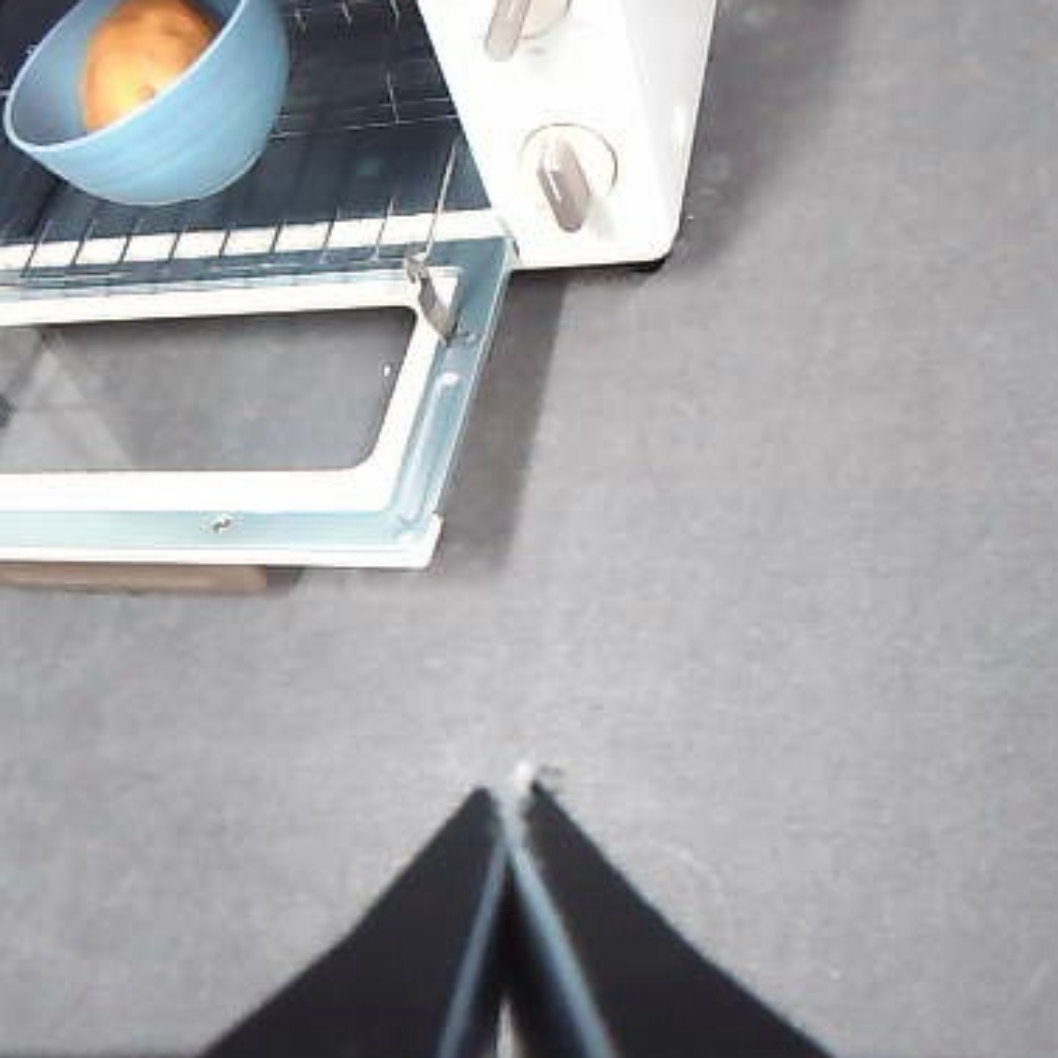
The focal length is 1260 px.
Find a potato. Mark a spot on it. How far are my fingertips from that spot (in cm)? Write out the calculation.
Where the fingertips would meet: pixel (512, 818), depth ≈ 13.4 cm
Potato: pixel (150, 51), depth ≈ 48.8 cm
Ahead = object depth - fingertip depth = 48.8 - 13.4 = 35.4 cm
Right of the fingertips ≈ -13.9 cm
Down from the fingertips ≈ -22.6 cm
Distance = sqrt(ahead^2 + right^2 + down^2) = sqrt(35.4^2 + (-13.9)^2 + (-22.6)^2) = 44.2 cm
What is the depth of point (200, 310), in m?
0.561
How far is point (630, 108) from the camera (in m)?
0.449
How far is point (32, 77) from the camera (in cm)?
50.5
